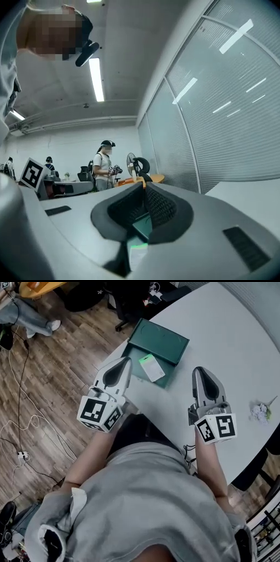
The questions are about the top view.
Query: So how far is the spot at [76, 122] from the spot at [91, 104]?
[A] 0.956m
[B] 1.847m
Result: [A]
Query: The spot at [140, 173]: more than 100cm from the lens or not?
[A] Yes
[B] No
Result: [B]
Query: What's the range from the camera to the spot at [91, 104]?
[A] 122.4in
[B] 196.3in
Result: [A]
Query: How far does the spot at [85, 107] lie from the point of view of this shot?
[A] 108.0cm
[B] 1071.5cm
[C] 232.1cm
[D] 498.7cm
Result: [C]
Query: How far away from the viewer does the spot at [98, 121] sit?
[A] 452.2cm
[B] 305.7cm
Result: [B]
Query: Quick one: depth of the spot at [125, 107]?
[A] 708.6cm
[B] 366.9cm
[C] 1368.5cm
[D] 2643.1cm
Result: [B]
